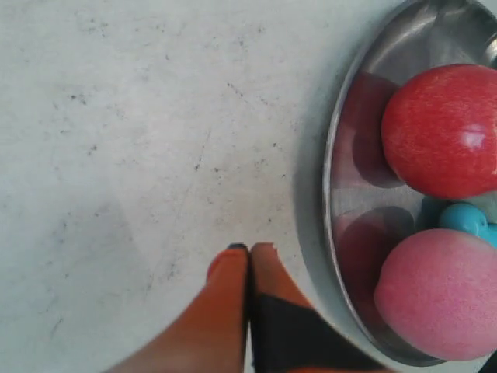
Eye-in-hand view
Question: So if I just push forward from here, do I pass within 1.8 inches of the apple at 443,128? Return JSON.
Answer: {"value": false}

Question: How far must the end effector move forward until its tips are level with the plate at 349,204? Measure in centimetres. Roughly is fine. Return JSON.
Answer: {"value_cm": 12}

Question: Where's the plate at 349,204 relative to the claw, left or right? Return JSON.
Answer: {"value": "right"}

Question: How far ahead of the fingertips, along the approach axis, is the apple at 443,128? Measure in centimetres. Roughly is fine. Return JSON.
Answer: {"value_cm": 10}

